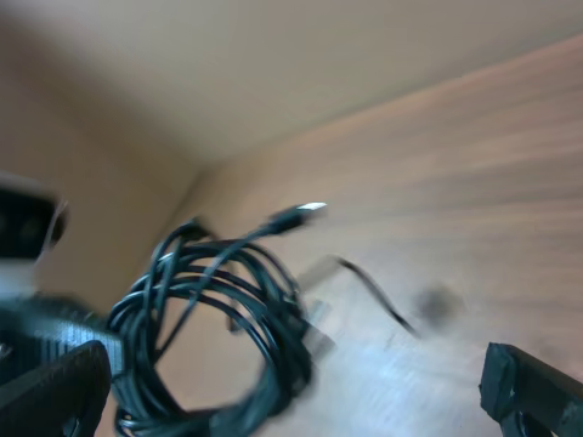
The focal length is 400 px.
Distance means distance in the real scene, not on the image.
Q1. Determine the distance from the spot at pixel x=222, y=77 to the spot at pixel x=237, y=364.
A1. About 20.4 inches.

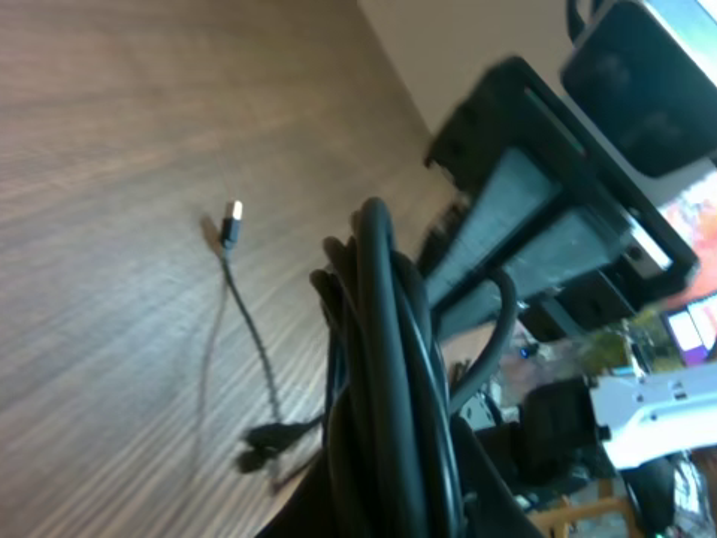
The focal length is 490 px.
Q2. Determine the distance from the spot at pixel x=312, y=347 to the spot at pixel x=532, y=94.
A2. About 11.5 inches.

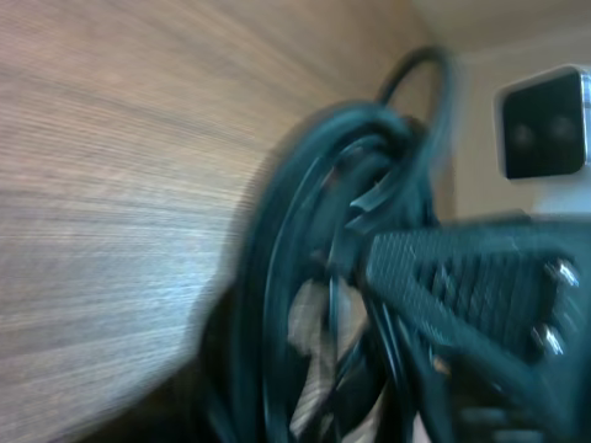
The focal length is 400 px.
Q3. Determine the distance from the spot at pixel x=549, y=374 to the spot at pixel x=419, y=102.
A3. About 25.6 inches.

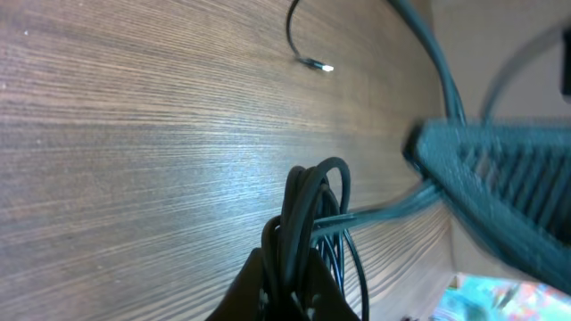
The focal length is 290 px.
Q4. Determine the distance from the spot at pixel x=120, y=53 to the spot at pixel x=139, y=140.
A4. About 2.4 inches.

